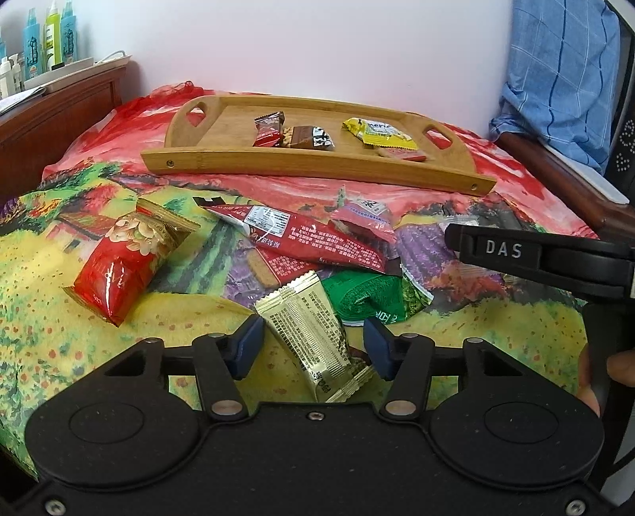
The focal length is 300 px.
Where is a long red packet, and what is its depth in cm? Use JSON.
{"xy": [314, 241], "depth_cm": 19.2}
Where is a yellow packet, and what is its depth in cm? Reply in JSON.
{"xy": [377, 131], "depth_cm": 35.9}
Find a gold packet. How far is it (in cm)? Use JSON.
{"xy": [314, 329], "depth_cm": 13.9}
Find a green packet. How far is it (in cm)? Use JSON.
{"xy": [364, 294], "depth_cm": 16.3}
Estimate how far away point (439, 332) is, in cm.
17.2
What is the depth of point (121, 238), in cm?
15.1
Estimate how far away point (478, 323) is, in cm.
17.8
